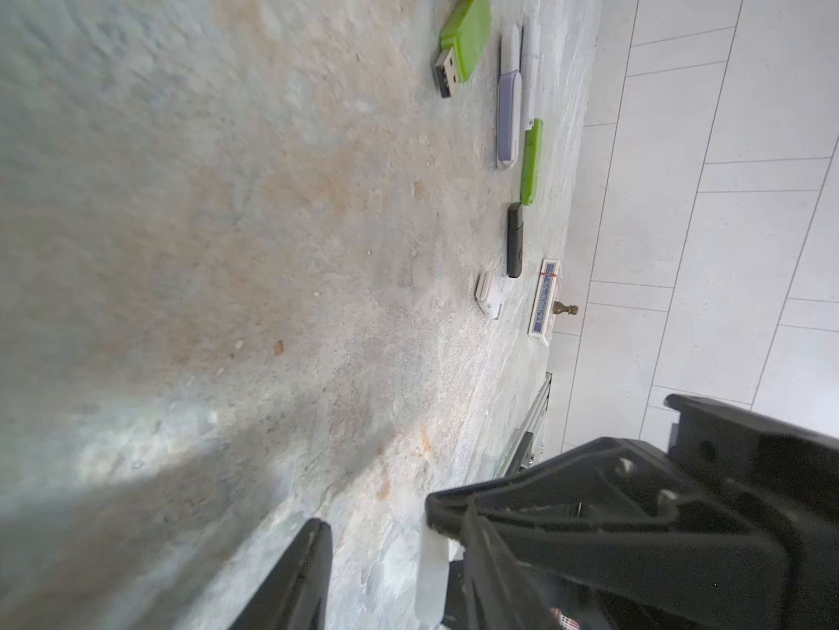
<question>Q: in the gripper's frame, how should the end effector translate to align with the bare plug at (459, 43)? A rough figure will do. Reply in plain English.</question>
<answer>Jog 0.02 meters right and 0.12 meters up.</answer>
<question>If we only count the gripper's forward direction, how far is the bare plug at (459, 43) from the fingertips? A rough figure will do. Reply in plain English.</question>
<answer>Close to 0.11 meters.</answer>
